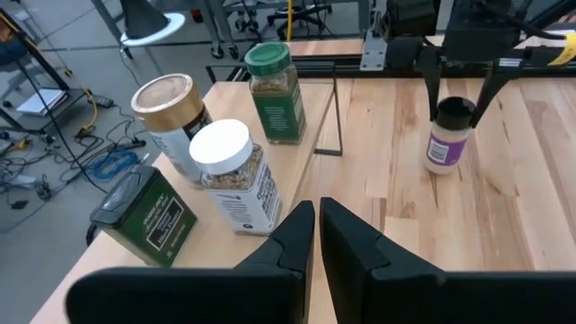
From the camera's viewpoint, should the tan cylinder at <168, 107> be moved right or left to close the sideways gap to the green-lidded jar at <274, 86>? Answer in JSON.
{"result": "right"}
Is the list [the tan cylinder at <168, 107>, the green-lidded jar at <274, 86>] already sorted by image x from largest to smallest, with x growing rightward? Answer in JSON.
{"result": "no"}
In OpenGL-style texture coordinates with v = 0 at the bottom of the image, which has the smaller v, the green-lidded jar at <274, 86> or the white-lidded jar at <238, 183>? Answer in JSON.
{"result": "the white-lidded jar"}
